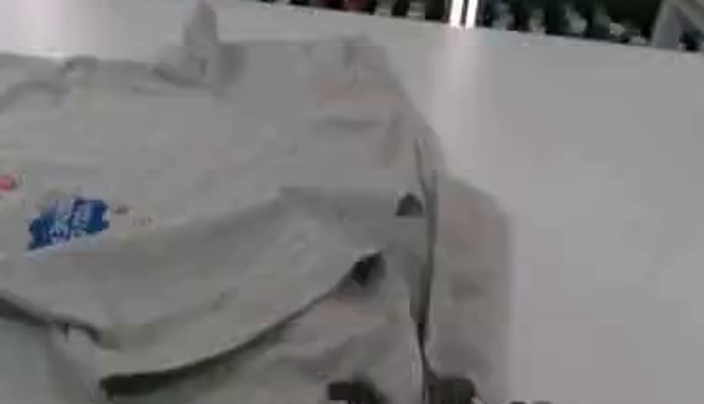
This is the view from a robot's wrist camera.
estimated 3D distance, the point at column 568, row 129 to the point at column 649, row 283 (cm): 17.7
estimated 3D distance, the point at column 264, row 191 to the point at column 210, row 358 (cm): 12.6
estimated 3D distance, the point at column 241, row 204 to the point at column 639, row 158 (cm): 28.2
the point at column 241, row 204 depth estimate (cm): 33.7
